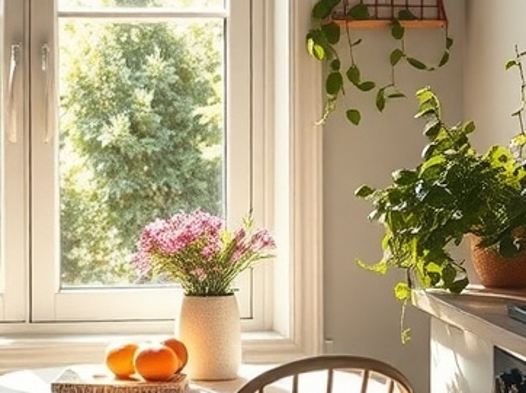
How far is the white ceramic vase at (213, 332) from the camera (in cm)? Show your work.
Edges: (209, 295), (209, 382)
Real size: about 18.3 cm
Size in the image = 382 - 295 = 87 px
Focal length: about 1680 px
Depth = focal length * real size / size in the image = 1680 * 18.3 / 87 = 353.4 cm
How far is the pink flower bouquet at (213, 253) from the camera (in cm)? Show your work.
Edges: (141, 231), (274, 256)
Real size: about 28.5 cm
Size in the image = sqrt((274 - 141)^2 + (256 - 231)^2) = 135 px
Depth = focal length * real size / size in the image = 1680 * 28.5 / 135 = 354.7 cm
